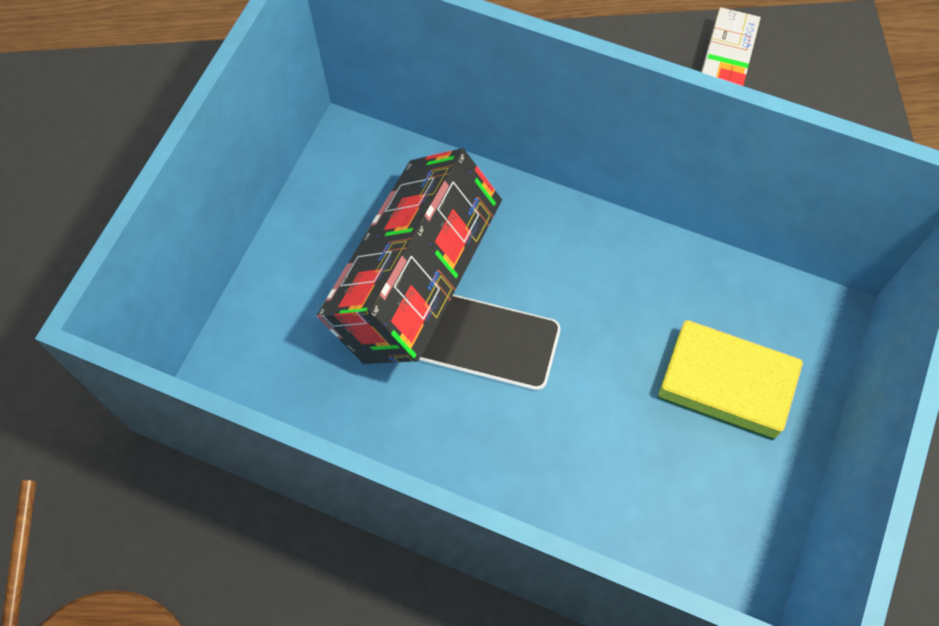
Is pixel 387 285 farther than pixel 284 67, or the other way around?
pixel 284 67

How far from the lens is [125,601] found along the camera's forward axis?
2.815ft

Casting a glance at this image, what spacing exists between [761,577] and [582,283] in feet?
1.01

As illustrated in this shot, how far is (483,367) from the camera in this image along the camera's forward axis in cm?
94.2

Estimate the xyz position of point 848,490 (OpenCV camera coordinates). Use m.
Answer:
(0.296, 0.139, 0.805)

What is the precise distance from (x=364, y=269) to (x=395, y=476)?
25.0cm

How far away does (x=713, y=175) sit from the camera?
909 millimetres

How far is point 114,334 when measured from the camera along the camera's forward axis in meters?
0.81

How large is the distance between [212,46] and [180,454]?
0.45 m

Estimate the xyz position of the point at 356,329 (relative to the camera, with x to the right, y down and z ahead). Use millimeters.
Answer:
(-95, 14, 870)

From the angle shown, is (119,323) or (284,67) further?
(284,67)

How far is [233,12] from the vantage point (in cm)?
224.3

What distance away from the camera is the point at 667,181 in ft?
3.10

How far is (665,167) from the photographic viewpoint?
928 millimetres

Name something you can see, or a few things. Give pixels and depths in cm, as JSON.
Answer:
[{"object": "sponge", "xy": [731, 380], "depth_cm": 91.1}, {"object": "box", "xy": [411, 259], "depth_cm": 87.5}]

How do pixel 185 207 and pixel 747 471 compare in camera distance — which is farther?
pixel 747 471

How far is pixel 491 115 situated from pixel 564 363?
0.794 feet

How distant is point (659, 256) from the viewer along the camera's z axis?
3.263 ft
